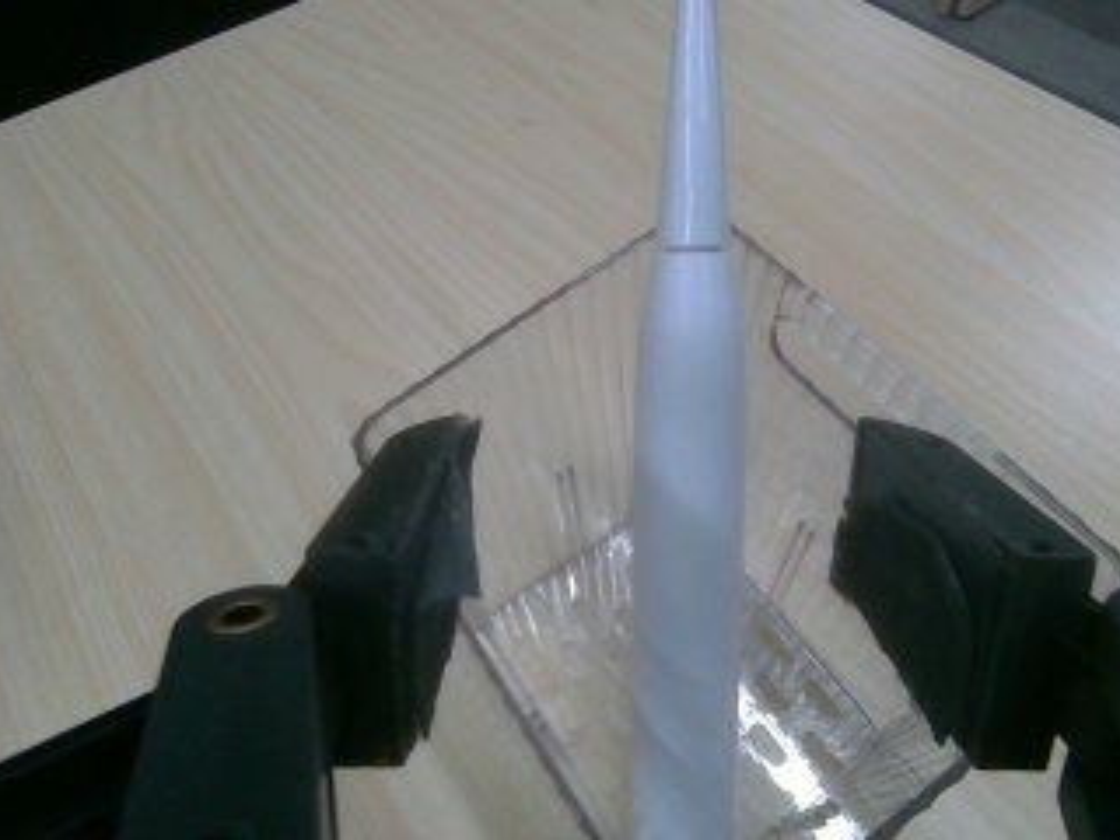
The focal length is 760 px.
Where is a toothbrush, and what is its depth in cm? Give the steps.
Position in the image: (691, 341)
Endpoints: (635, 419), (743, 419)
Apparent size = 743 − 635 = 108 px
Physical size ≈ 2.2 cm
Depth = focal length × physical size / apparent size = 760 × 2.2 / 108 = 15.5 cm
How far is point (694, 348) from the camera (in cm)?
15.1
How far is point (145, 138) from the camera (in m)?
0.381
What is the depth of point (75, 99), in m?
0.402
